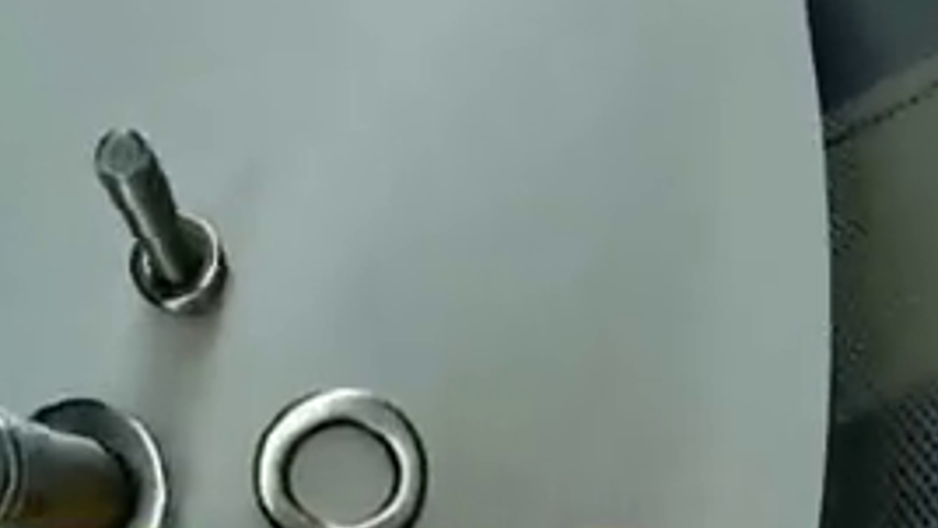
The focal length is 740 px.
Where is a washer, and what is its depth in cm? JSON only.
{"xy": [323, 410], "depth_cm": 15.4}
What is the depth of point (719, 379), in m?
0.163
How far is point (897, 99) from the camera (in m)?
0.198
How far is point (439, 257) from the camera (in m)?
0.171
